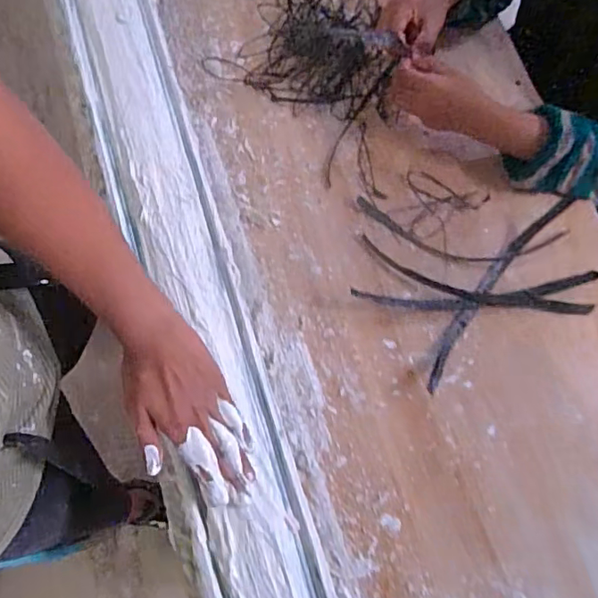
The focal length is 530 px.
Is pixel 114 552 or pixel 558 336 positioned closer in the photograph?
pixel 558 336

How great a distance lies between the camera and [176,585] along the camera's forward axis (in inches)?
47.61

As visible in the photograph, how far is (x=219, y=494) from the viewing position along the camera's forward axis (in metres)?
0.497

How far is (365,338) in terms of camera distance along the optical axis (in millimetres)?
625

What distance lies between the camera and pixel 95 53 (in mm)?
651

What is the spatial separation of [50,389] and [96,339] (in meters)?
0.780

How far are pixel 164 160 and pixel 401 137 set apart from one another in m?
0.303

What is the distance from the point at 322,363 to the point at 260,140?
0.295 metres

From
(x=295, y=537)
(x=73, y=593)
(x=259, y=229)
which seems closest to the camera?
(x=295, y=537)

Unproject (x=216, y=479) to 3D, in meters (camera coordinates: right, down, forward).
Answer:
(-0.078, 0.170, 0.498)

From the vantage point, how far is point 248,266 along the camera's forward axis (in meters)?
0.646

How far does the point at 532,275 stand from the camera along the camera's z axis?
645 mm

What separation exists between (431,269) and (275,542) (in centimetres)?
35.5

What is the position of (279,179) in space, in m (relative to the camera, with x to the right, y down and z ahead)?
(-0.024, -0.150, 0.673)

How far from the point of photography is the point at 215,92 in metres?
0.707

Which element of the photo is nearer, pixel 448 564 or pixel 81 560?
pixel 448 564

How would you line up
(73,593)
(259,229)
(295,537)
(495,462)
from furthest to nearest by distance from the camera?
1. (73,593)
2. (259,229)
3. (495,462)
4. (295,537)

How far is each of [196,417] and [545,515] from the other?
38.3 centimetres

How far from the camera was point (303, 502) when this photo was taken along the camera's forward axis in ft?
1.739

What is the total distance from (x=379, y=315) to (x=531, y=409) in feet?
0.653

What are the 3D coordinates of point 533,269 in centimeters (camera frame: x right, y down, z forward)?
(28.1, -3.5, 64.6)

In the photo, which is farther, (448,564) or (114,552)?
(114,552)

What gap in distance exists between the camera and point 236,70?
71.4cm
